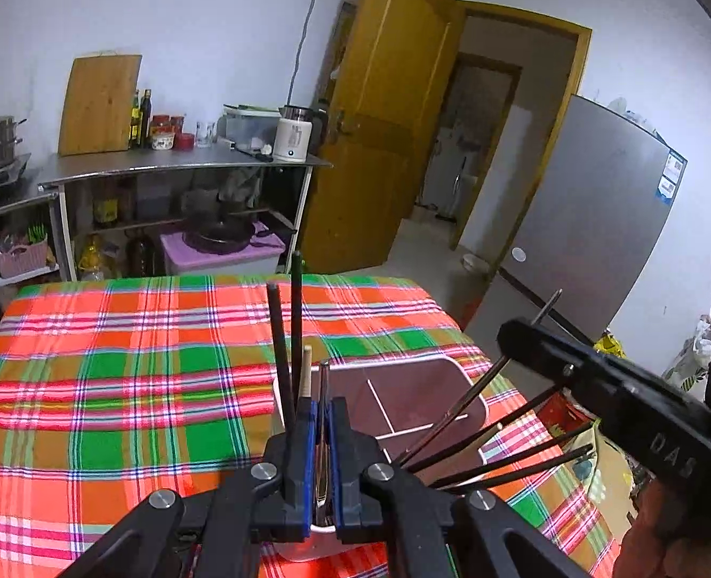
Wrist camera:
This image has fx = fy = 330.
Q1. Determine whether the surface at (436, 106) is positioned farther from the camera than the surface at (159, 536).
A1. Yes

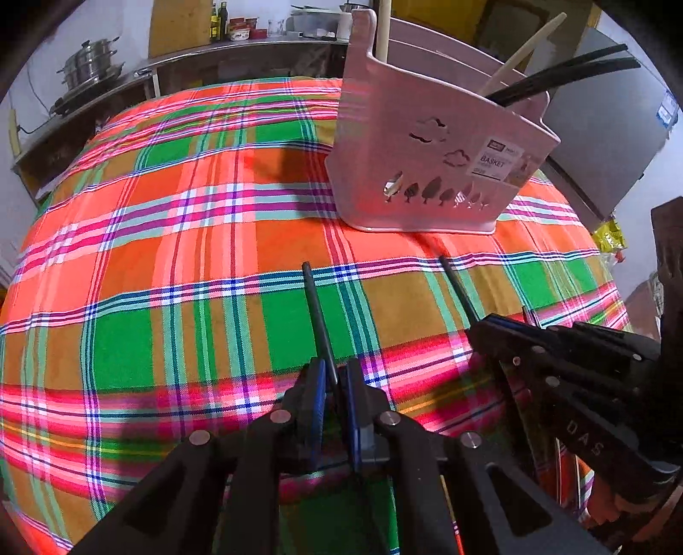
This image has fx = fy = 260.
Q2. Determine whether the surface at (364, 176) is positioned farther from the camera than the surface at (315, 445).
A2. Yes

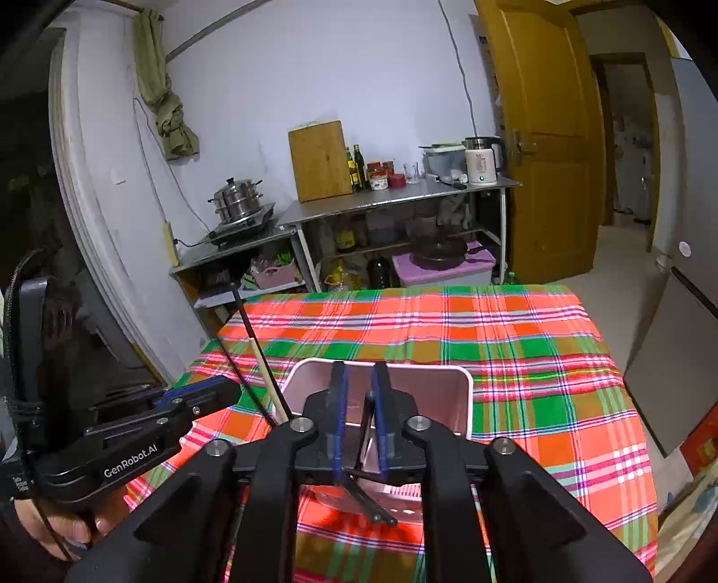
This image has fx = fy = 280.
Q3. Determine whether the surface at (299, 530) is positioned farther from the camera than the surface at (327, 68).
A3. No

